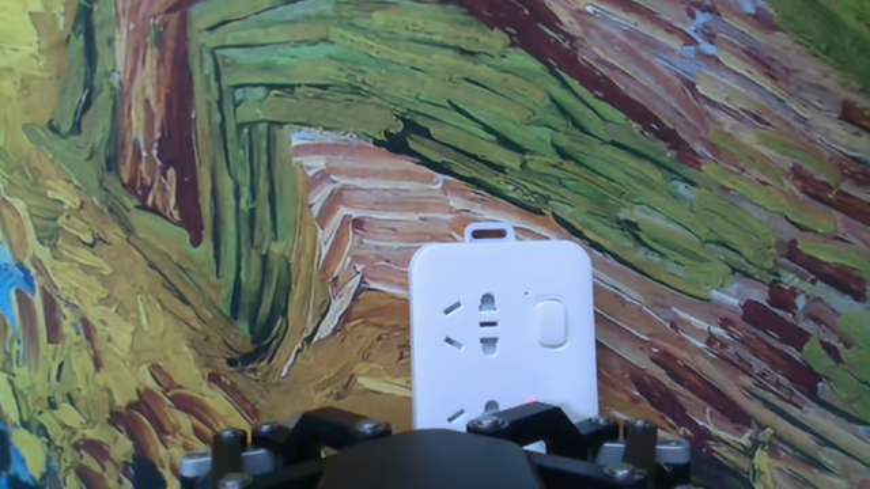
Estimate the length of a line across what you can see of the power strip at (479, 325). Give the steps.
Real span ≈ 7.2 cm
Endpoints: (410, 329), (592, 321)
Span in pixels = √((592 - 410)² + (329 - 321)²) = 182 px
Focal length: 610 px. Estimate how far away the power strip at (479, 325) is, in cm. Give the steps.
Distance from the camera = focal length × real span / span in pixels = 610 × 7.2 / 182 = 24.1 cm
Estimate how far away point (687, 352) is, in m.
0.28
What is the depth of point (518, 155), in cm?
26.8
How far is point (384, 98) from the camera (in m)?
0.26
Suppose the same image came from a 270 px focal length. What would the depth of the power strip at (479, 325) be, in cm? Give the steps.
Distance from the camera = focal length × real span / span in pixels = 270 × 7.2 / 182 = 10.7 cm
